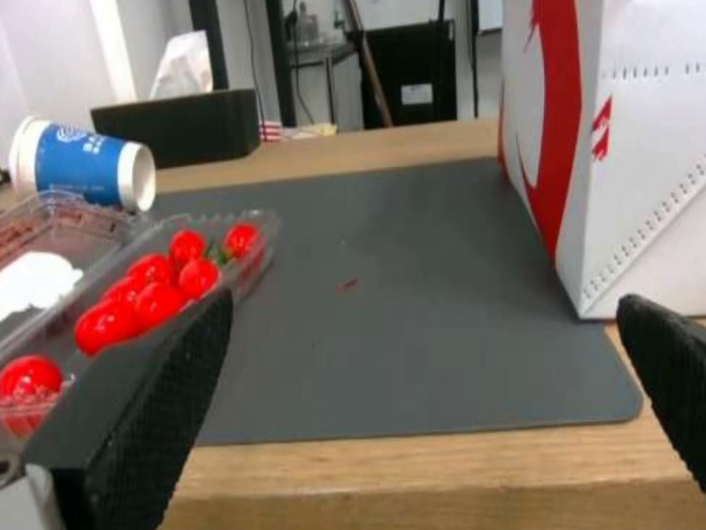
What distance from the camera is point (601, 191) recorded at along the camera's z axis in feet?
0.709

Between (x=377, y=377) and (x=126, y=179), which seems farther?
(x=126, y=179)

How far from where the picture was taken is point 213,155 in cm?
75.4

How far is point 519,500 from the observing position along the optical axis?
0.541 ft

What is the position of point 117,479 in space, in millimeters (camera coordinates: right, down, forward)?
(-37, 25, 75)

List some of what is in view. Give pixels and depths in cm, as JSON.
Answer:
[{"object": "mat", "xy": [402, 320], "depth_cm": 27.4}]

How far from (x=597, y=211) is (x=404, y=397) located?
11.4 centimetres

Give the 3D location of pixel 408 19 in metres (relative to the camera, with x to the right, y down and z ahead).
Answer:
(0.319, -1.040, 2.672)

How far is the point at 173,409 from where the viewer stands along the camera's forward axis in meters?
0.093

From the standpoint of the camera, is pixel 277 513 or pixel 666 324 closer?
pixel 666 324

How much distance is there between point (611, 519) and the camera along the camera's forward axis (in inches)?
6.24

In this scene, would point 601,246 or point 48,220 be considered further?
point 48,220

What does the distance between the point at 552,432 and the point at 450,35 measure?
2.658 metres

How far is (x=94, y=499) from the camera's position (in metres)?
0.070

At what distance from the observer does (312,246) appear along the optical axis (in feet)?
1.289

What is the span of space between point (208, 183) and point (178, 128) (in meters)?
0.156

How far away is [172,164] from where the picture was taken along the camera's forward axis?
761 mm

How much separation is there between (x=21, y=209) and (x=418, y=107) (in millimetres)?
2549
